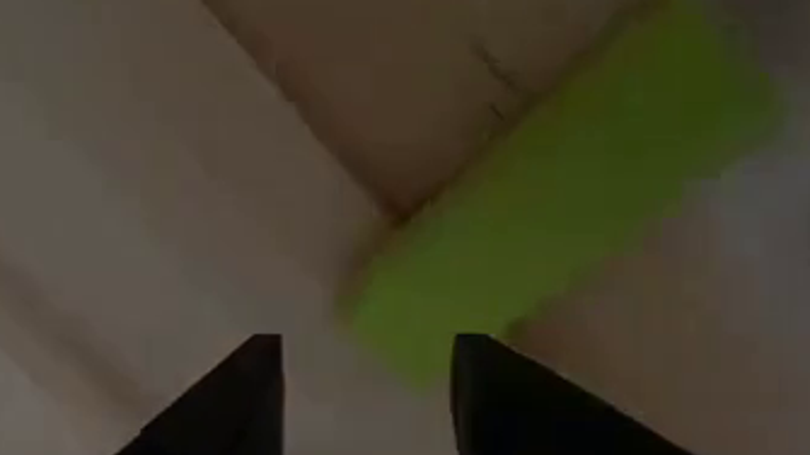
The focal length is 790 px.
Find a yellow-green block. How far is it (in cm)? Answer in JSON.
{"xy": [567, 189], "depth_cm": 12.1}
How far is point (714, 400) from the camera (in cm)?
15.0
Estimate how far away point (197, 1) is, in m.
0.13
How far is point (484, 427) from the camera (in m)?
0.09
